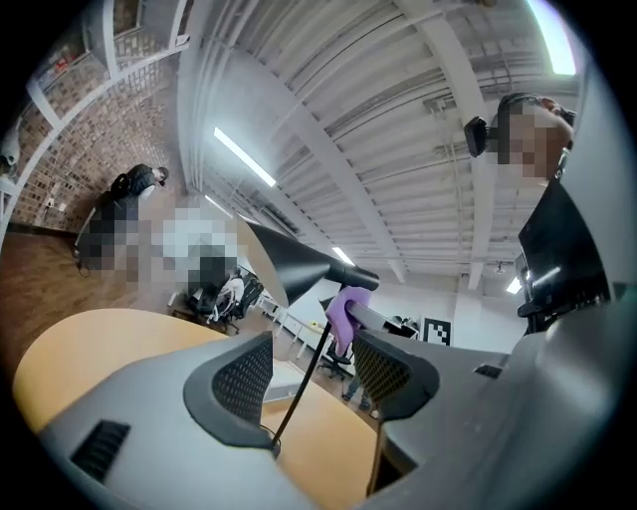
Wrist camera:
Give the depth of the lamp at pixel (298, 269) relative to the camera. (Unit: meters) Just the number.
0.18
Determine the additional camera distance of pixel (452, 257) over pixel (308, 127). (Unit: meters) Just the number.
0.83
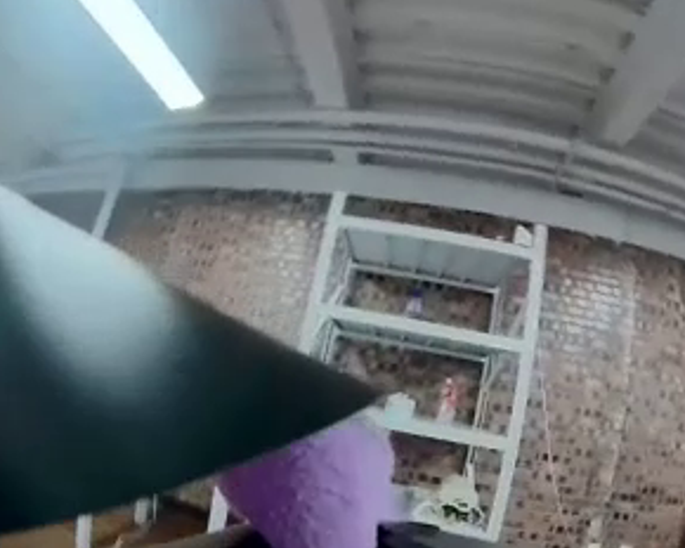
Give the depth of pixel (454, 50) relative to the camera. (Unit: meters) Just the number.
1.88
